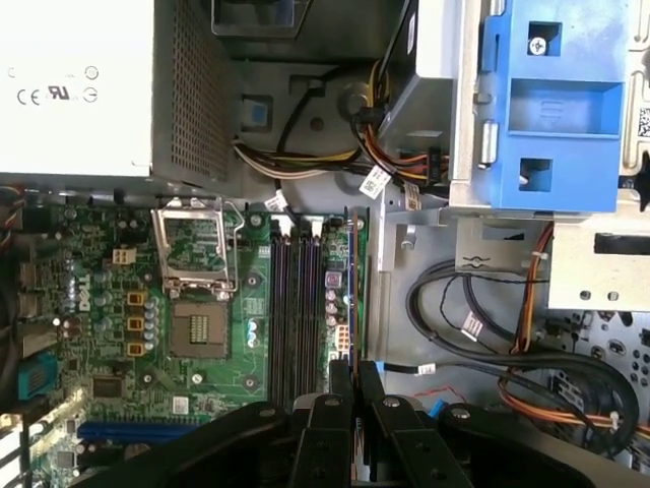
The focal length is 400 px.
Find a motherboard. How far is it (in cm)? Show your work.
Position in the image: (215, 315)
Opposite edges: (51, 346), (351, 346)
Apparent span = 351 - 51 = 300 px
Actual span: about 21.9 cm
Distance from the camera = focal length * actual span / apparent span = 400 * 21.9 / 300 = 29.2 cm
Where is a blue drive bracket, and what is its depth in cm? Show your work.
Position in the image: (554, 56)
Opposite edges: (489, 101), (622, 107)
Apparent span = sqrt((622 - 489)^2 + (107 - 101)^2) = 133 px
Actual span: about 4.2 cm
Distance from the camera = focal length * actual span / apparent span = 400 * 4.2 / 133 = 12.6 cm
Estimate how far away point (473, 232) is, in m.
0.24
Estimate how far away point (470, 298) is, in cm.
27.4
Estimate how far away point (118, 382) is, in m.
0.29
